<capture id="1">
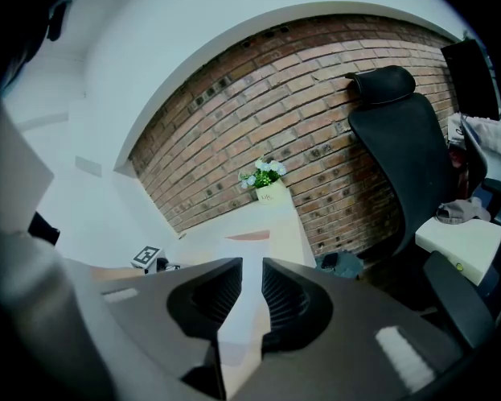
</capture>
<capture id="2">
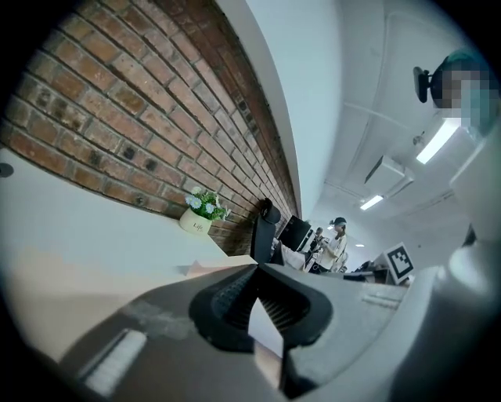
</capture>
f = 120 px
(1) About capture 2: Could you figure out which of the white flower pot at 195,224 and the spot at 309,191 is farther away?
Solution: The farther one is the spot at 309,191.
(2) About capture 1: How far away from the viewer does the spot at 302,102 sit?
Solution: The depth is 381 mm.
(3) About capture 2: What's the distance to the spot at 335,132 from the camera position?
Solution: I'd estimate 1504 mm.
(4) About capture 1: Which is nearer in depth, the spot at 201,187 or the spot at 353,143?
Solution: Pretty sure it's the spot at 353,143.
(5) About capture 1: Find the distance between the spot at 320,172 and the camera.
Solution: That's 489 mm.
